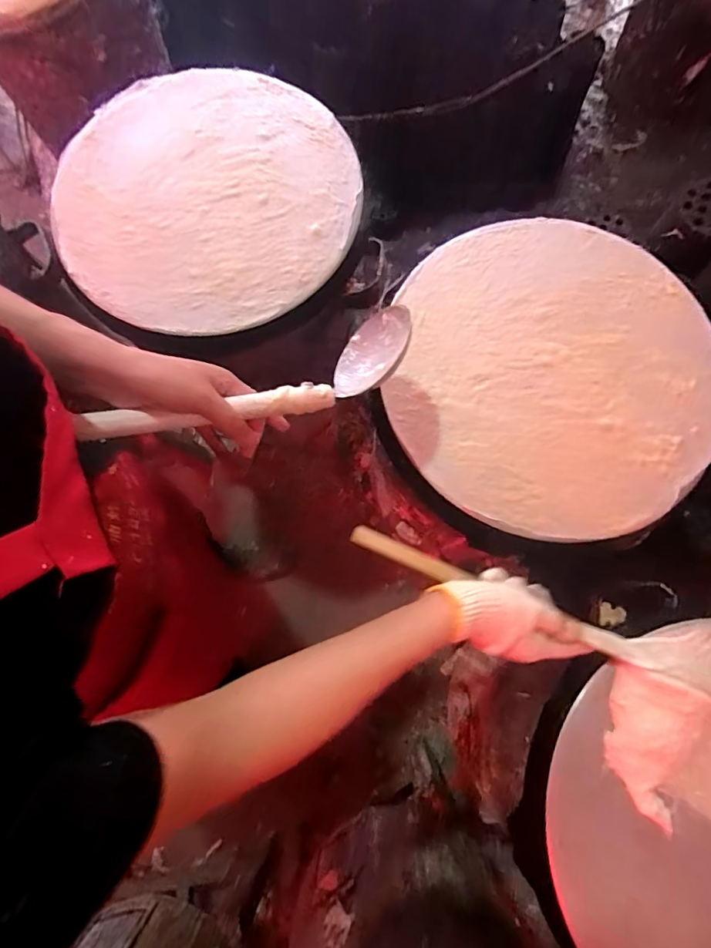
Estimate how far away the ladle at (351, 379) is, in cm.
40.8
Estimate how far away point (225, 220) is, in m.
0.592
